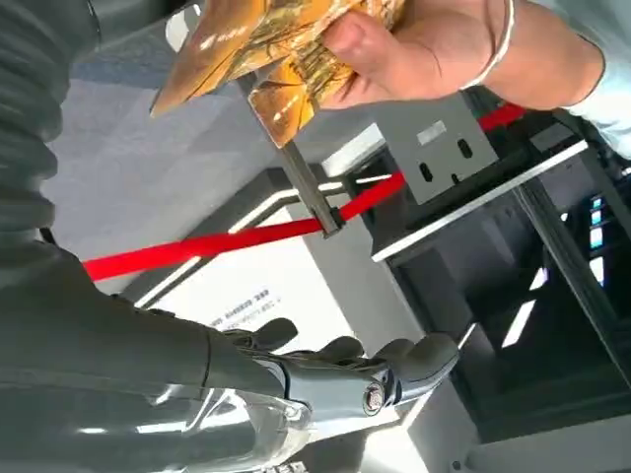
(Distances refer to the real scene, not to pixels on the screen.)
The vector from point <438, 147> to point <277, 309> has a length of 2599 mm.
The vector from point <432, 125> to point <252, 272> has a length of 2632 mm.
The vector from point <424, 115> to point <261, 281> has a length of 2592 mm.
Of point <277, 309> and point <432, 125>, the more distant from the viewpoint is point <277, 309>.
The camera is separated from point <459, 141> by 978 mm.
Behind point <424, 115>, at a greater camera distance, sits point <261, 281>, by 2413 mm.
